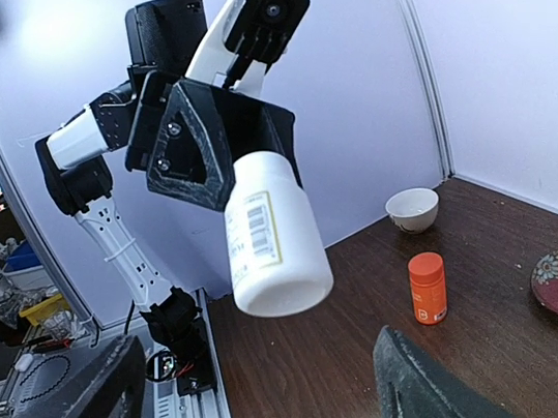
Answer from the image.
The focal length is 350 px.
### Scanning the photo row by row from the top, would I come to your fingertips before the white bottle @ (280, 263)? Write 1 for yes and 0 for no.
0.

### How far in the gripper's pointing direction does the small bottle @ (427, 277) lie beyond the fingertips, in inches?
About 10.6 in.

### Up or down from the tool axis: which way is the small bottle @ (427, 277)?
Down.

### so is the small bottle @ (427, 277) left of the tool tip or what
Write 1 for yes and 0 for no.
0

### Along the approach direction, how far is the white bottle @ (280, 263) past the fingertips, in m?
About 0.019 m.

